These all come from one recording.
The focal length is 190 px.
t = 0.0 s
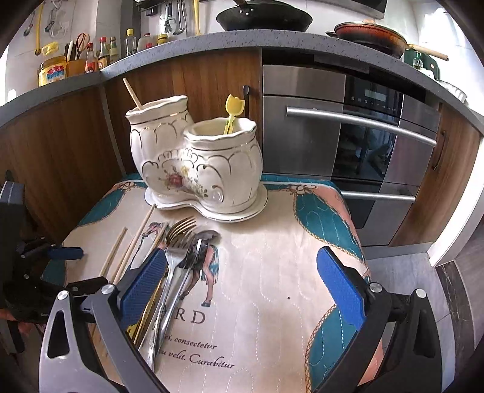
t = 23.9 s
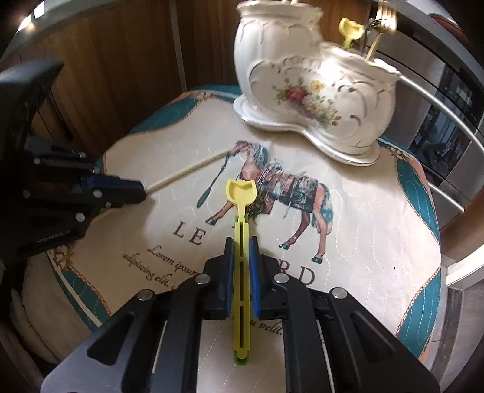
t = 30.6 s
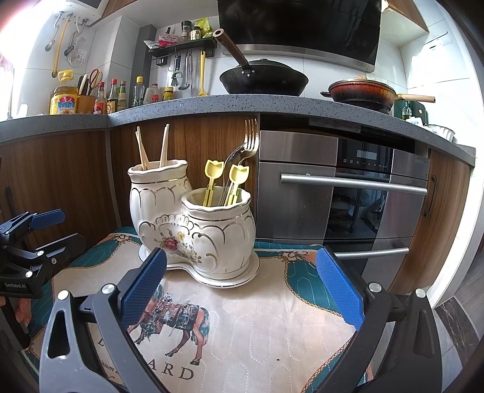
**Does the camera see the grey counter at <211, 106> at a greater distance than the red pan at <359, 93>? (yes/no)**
no

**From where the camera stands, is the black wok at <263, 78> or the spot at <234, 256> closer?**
spot at <234, 256>

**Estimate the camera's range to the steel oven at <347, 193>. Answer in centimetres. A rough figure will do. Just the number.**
44

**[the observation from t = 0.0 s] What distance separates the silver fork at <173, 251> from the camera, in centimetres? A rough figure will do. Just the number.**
20

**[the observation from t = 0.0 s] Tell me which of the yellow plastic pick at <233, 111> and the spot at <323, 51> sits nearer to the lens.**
yellow plastic pick at <233, 111>

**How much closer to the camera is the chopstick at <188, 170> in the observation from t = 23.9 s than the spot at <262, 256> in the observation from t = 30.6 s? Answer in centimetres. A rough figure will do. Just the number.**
11

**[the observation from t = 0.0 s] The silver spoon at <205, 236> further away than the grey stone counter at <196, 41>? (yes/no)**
no

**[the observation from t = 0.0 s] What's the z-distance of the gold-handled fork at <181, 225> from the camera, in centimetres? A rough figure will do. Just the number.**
22

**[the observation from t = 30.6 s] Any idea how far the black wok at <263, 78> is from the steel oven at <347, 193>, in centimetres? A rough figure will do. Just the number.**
46

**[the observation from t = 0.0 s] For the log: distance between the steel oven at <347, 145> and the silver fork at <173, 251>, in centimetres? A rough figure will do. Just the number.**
47

